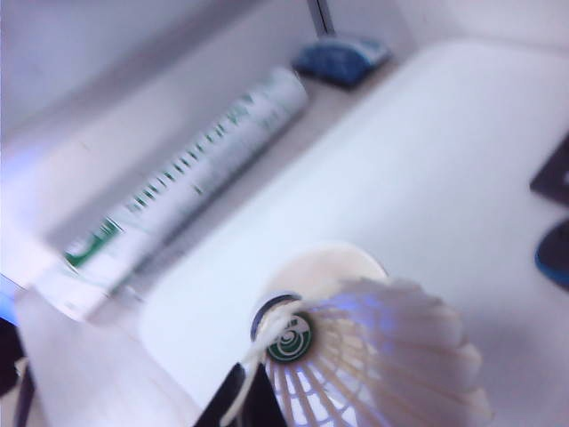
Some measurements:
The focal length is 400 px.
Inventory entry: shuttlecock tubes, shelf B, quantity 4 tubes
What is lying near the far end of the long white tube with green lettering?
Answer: A small blue packet is lying near the far end of the tube.
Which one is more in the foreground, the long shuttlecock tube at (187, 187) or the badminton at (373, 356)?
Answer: The badminton
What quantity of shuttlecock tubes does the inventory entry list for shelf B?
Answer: The entry lists 4 tubes.
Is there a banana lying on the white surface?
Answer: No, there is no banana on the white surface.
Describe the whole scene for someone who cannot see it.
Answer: A white shuttlecock is close to the camera above a white surface, with a round green and white logo visible near it. A long white tube with green lettering lies along the edge, and a blue packet sits further back. Dark objects are partly visible at the right edge, and the picture is quite blurry.
